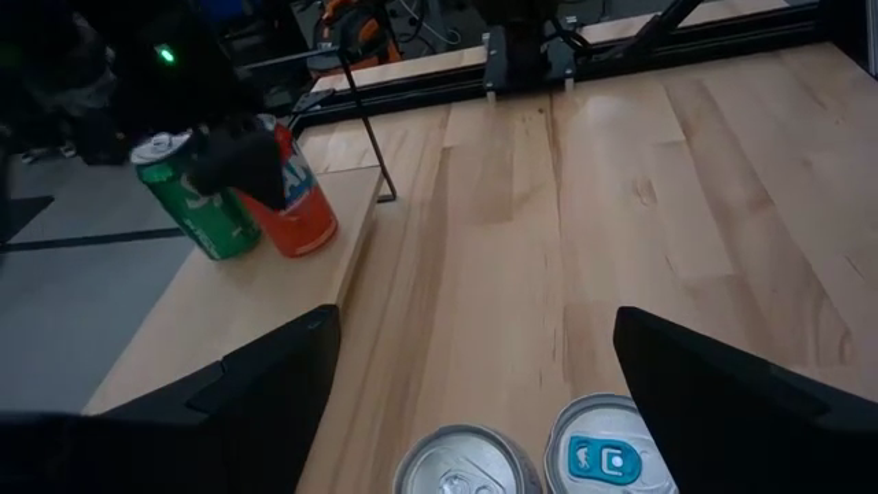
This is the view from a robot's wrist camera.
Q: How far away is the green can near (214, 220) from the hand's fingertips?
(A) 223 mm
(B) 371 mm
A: (B) 371 mm
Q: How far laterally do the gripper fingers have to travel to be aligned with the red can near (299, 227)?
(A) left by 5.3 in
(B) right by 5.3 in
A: (A) left by 5.3 in
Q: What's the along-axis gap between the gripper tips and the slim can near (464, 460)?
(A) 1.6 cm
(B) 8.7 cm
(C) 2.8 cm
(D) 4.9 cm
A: (D) 4.9 cm
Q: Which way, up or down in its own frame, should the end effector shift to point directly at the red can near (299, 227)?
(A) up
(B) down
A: (B) down
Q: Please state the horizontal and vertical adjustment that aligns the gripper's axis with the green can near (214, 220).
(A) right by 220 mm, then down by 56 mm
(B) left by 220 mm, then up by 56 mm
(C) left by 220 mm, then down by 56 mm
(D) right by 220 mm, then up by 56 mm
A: (C) left by 220 mm, then down by 56 mm
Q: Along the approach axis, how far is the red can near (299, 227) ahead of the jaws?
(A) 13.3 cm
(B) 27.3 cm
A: (B) 27.3 cm
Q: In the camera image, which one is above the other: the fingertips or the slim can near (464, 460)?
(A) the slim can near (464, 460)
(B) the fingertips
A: (B) the fingertips
